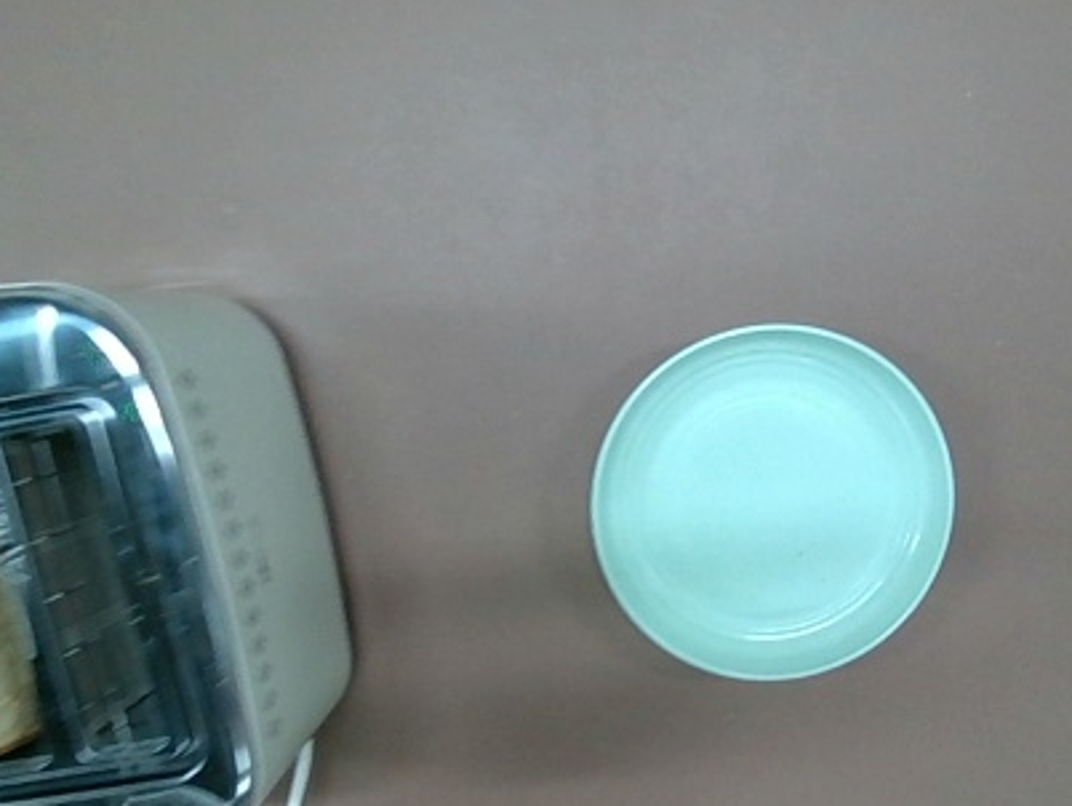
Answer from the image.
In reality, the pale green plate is 200 mm wide.
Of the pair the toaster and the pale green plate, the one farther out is the pale green plate.
